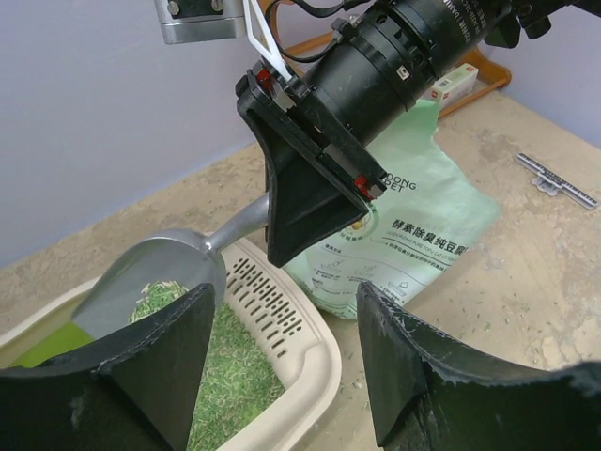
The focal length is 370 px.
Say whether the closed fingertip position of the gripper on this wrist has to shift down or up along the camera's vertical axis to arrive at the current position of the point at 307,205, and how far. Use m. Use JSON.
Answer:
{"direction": "up", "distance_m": 0.040}

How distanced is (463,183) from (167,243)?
0.949ft

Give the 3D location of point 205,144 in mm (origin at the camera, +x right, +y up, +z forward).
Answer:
(-185, 156, 675)

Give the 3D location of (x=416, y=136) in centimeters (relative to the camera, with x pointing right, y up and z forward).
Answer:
(10.8, 8.9, 35.2)

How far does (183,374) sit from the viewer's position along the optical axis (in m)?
0.107

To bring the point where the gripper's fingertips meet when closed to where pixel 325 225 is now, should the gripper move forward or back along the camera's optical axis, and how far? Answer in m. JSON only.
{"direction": "forward", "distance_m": 0.095}

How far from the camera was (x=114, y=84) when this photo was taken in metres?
0.520

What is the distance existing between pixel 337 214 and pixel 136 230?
48.9 centimetres

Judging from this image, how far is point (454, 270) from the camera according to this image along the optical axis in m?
0.545

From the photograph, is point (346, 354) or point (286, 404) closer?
point (286, 404)

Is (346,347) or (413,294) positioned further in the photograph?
(346,347)

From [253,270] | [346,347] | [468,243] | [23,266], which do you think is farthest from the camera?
[23,266]

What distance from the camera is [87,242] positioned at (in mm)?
608

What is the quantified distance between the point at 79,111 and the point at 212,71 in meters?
0.208

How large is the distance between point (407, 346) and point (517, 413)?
38mm

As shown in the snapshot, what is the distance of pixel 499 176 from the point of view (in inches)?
25.39

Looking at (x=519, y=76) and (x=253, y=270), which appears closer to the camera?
(x=253, y=270)

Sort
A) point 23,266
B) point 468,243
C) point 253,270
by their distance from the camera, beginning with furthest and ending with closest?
point 23,266
point 253,270
point 468,243

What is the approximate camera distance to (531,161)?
25.57 inches

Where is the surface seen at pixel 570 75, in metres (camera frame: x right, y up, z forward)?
(0.502, 0.290, 0.683)

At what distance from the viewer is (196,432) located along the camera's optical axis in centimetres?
43.0

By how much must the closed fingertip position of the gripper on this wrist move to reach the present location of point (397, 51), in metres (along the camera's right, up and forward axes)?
(0.056, 0.116, 0.038)

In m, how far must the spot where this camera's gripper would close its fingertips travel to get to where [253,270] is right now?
0.313

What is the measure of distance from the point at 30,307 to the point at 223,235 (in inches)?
18.23

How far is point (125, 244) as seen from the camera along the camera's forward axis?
0.602 metres

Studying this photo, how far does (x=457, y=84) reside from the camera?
0.715 metres

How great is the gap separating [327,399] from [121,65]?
20.20 inches
